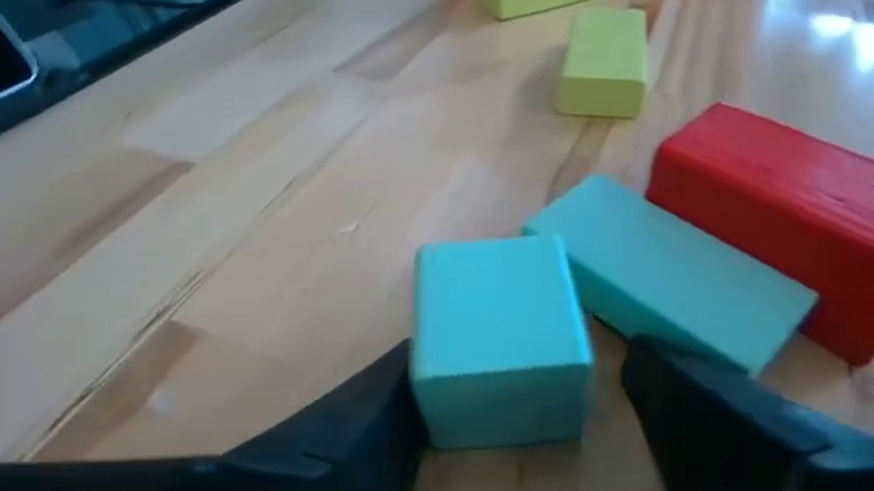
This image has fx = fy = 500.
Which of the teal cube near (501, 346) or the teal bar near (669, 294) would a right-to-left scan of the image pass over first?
The teal bar.
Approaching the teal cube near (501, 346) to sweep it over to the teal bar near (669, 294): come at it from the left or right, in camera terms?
Left.
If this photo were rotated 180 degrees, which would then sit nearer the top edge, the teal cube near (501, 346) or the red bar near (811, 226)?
The teal cube.
